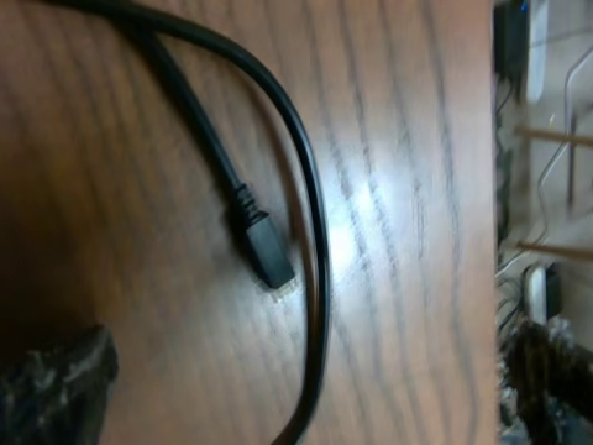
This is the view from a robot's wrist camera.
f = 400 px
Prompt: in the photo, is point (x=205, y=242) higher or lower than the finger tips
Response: Higher.

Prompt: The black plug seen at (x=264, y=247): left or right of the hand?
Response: Left.

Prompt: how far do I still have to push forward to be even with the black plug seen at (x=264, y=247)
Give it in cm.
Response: About 2.7 centimetres.

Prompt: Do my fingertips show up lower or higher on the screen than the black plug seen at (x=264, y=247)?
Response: Lower.

